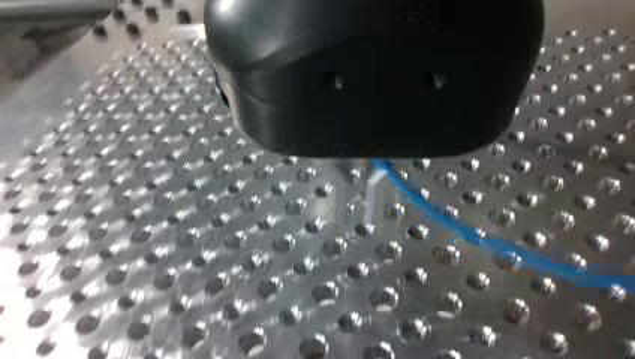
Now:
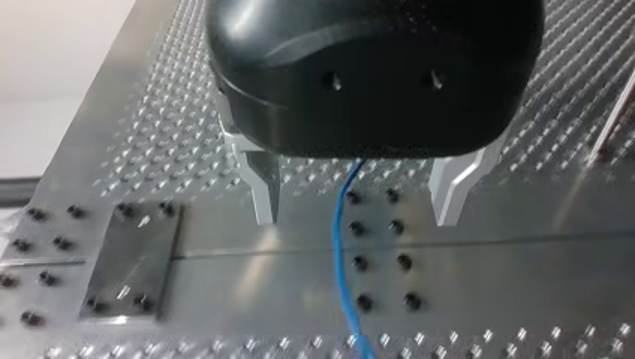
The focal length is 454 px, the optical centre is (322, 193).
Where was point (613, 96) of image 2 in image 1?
out of view
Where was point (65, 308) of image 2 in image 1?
[160, 25]
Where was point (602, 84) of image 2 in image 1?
out of view
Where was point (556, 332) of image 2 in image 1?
[612, 31]
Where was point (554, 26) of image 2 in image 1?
out of view
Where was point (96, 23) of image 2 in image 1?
out of view
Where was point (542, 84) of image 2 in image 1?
out of view
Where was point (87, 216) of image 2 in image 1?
out of view
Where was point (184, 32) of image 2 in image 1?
out of view
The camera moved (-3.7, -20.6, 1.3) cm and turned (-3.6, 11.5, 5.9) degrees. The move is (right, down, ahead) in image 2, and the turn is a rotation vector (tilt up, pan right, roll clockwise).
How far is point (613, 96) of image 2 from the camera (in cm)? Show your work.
Match in image 1: out of view, so can't triangulate
Estimated depth ≈ 41.5 cm
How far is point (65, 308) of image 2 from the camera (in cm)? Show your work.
Match in image 1: (160, 25)
Lens distortion: small
Without the rotation = (160, 25) rotated by (3.6, -11.5, -5.9) degrees = (20, -3)
Shift in y = -3 − 308 = -311 px
Pixels from centre = -3 − 193 = -196 px
Depth = (focal length × move down − pixels from centre × move ahead) ÷ shift = (454 × (-20.6) − (-196) × 1.3) ÷ (-311) = (-9352.4 − (-254.8)) ÷ (-311) = -9097.6 ÷ (-311) = 29.3 cm
